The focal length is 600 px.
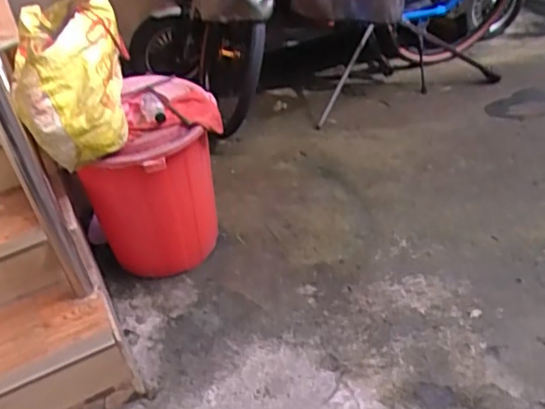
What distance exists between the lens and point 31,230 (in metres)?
1.594

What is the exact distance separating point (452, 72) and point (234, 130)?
103.1 centimetres

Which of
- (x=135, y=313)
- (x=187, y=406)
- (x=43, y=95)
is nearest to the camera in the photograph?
(x=43, y=95)

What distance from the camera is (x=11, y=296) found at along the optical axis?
1.566 m

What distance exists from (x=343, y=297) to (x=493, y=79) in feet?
4.589

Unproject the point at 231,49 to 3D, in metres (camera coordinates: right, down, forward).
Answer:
(-0.166, -0.632, 2.443)

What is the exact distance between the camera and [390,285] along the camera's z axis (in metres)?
1.837

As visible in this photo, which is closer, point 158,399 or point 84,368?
point 84,368

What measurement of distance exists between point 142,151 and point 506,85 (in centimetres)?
174.0

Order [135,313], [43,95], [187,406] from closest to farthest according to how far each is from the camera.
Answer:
[43,95], [187,406], [135,313]

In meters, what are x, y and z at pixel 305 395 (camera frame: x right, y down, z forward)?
(0.085, 0.500, 1.576)

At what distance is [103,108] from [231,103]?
90.1cm

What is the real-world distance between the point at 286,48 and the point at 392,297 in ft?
4.019

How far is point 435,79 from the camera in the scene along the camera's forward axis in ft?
9.218

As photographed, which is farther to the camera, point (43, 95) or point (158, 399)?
point (158, 399)

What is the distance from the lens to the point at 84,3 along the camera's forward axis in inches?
59.64

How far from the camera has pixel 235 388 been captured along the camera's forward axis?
1618 mm

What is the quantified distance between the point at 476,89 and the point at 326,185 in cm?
89.5

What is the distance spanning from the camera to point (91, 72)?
1.460 metres

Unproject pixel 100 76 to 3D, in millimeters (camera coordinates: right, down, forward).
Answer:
(-431, -321, 1508)

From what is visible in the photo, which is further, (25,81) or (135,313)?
(135,313)

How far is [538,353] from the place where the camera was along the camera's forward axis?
1632 mm

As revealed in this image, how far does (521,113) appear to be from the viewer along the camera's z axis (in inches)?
97.18
